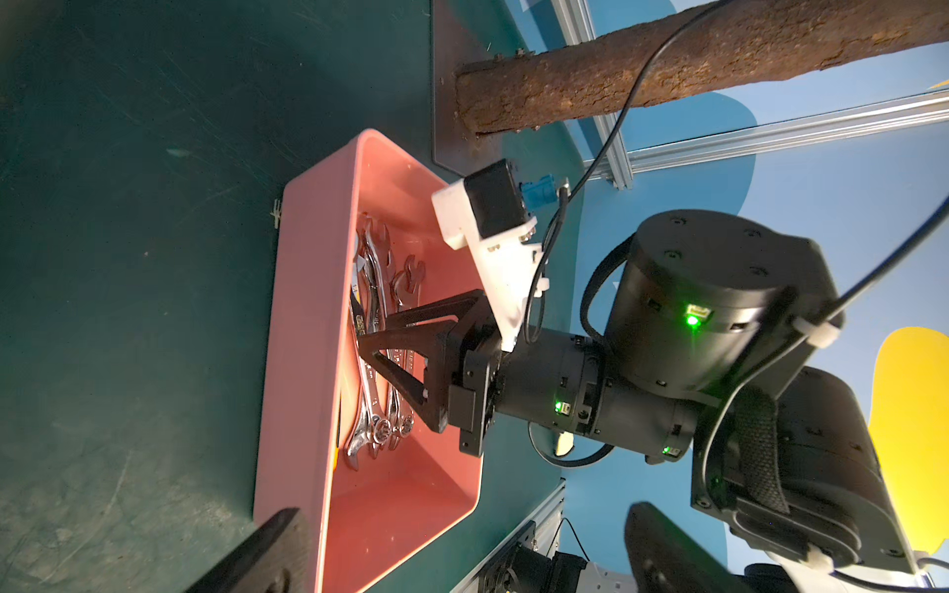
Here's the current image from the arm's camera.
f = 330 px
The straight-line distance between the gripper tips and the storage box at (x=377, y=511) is 192 millimeters.
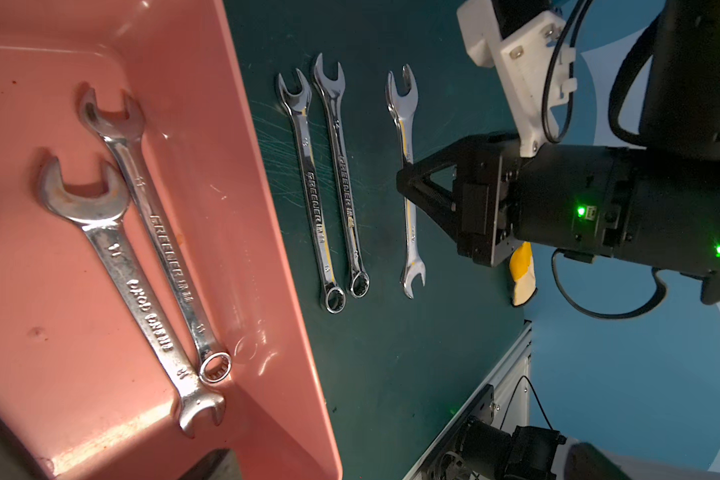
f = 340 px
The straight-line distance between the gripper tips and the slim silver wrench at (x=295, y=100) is 207 millimeters.
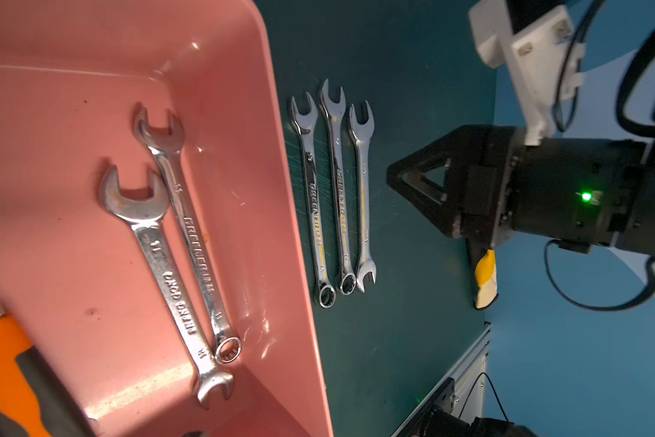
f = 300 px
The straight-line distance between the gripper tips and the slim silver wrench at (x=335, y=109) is 226 millimeters.
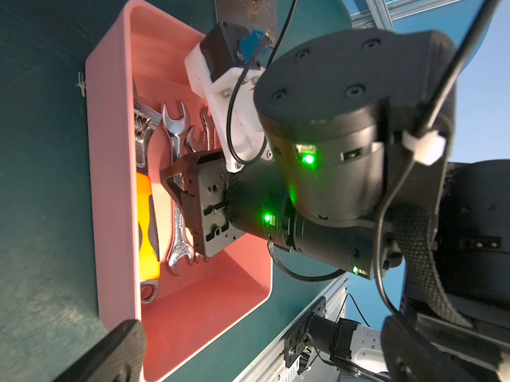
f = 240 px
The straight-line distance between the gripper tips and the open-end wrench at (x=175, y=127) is 201 millimeters.
